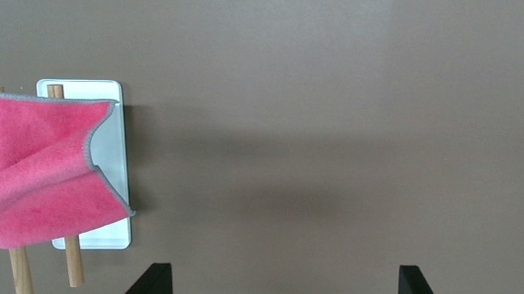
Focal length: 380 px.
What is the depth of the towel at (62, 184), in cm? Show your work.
Real size ≈ 15.4 cm
Endpoints: (62, 100), (62, 236)
Size in pixels = 236 - 100 = 136 px
Depth = focal length · real size / size in pixels = 380 · 15.4 / 136 = 43.0 cm
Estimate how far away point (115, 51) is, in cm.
50.0
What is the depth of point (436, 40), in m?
0.518
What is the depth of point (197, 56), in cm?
50.6
